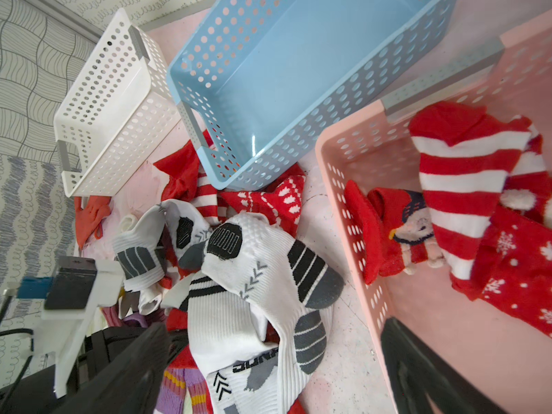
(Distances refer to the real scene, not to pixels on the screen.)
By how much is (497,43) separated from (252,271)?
0.858 feet

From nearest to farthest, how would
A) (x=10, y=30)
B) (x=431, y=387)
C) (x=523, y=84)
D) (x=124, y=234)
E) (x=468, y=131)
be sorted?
1. (x=431, y=387)
2. (x=468, y=131)
3. (x=523, y=84)
4. (x=124, y=234)
5. (x=10, y=30)

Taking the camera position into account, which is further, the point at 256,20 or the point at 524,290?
the point at 256,20

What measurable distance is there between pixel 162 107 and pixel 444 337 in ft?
1.56

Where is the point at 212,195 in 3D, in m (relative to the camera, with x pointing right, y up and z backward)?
(-0.092, 0.016, -0.334)

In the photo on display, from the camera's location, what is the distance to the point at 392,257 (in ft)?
0.69

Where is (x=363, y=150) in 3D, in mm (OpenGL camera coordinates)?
(95, 57, -253)

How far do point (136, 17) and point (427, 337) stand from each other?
77.3 centimetres

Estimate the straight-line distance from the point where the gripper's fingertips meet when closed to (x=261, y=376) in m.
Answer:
0.22

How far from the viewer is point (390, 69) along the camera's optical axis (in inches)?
9.23

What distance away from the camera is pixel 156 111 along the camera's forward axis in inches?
15.16

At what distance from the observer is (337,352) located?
274mm

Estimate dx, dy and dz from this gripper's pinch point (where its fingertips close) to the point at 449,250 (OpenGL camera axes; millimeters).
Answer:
(131, 19, -80)

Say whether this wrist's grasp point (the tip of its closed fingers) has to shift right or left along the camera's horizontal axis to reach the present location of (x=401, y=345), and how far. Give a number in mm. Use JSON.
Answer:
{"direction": "right", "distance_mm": 46}

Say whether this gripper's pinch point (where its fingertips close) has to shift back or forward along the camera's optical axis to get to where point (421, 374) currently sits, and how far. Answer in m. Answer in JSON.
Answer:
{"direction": "back", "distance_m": 0.022}

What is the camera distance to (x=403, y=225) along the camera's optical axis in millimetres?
204

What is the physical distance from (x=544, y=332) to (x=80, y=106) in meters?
0.79

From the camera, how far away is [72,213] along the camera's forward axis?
61.6 centimetres

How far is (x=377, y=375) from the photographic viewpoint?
0.25 m

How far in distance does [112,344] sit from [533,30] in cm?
40.1

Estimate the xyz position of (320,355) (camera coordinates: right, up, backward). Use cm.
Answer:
(4.8, -14.9, -25.4)

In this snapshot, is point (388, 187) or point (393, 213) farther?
point (388, 187)

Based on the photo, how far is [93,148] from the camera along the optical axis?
537 mm

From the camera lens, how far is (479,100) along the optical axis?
0.21 m

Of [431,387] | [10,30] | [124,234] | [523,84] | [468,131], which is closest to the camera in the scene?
[431,387]

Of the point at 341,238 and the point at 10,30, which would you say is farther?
the point at 10,30

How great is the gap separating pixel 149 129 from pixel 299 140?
30.1 cm
